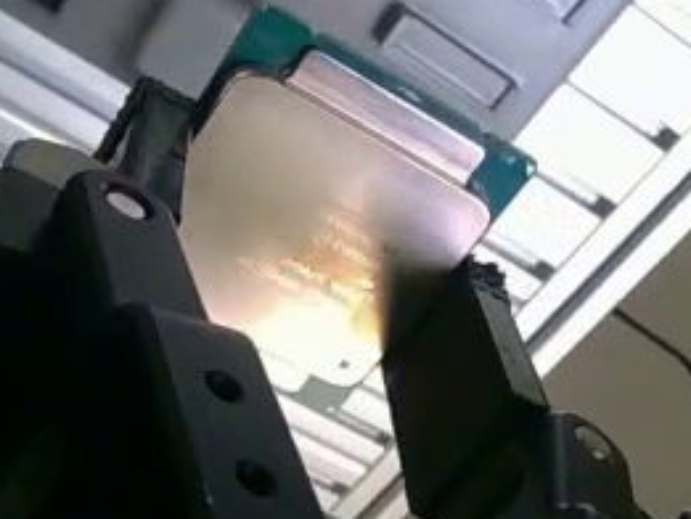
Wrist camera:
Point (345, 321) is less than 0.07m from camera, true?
no
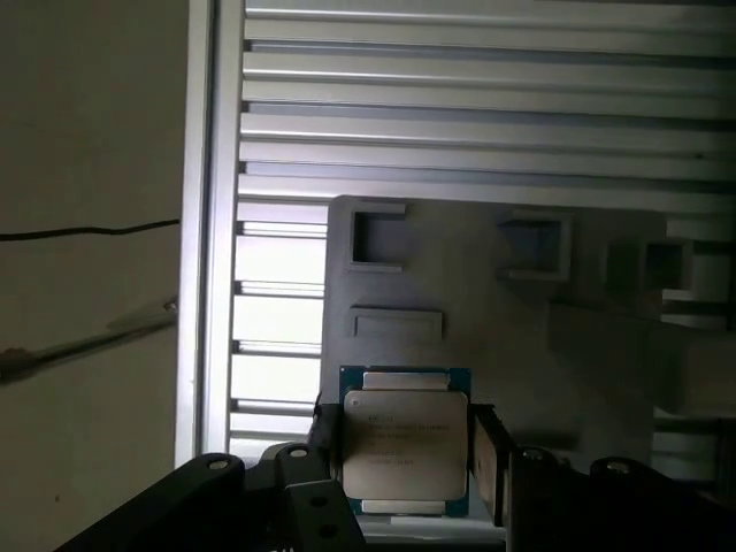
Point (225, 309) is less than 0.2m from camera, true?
no
